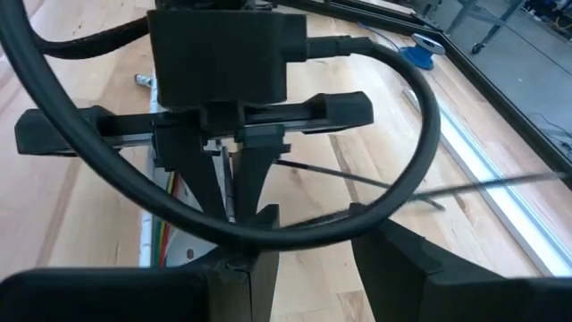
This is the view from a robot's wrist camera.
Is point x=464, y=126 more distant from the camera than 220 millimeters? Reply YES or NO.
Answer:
YES
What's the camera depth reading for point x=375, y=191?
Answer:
289 millimeters
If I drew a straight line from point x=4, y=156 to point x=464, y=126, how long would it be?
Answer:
523 millimeters
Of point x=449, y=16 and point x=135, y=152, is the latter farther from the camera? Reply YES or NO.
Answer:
NO
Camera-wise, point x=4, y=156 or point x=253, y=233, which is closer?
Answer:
point x=253, y=233
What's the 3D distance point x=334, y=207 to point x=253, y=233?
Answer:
197 millimeters
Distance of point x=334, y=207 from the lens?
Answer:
261 millimeters
